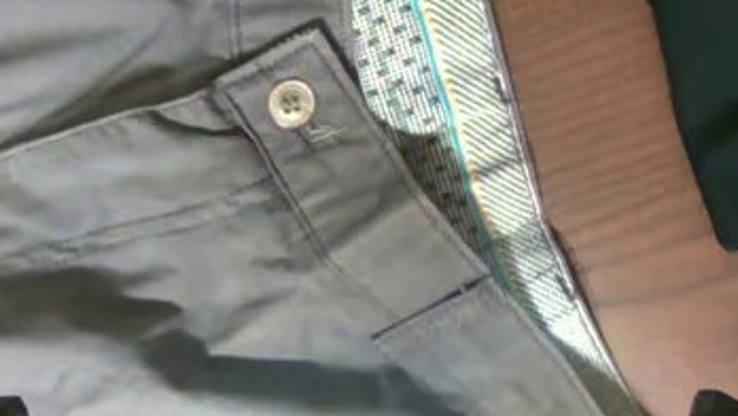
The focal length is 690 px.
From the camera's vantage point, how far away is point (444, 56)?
0.738 ft

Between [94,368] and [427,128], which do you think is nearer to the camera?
[427,128]

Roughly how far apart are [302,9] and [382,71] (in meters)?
0.033

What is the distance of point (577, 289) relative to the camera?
0.244 m

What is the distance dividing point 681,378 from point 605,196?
0.075m

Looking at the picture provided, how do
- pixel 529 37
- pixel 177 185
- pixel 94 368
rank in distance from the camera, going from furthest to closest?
1. pixel 94 368
2. pixel 177 185
3. pixel 529 37

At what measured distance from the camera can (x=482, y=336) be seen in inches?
9.90

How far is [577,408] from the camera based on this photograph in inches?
10.00

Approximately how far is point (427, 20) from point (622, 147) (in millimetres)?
77

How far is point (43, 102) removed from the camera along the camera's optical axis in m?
0.243

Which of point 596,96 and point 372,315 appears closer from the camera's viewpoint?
point 596,96

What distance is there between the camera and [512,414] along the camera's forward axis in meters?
0.259

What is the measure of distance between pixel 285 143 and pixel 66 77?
0.266ft

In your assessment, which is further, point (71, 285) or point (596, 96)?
point (71, 285)

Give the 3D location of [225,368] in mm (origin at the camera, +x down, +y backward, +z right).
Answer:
(62, -268, -56)

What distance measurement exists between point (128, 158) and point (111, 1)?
55 millimetres

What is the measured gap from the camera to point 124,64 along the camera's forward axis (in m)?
0.236

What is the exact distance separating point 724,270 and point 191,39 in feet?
0.648

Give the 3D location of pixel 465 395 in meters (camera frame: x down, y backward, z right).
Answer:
(0.070, -0.259, 0.036)

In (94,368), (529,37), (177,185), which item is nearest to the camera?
(529,37)

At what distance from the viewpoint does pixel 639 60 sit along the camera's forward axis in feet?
0.719

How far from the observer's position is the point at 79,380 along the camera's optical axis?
0.906 ft

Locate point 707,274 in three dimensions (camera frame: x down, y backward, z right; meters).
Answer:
(0.023, -0.238, 0.116)
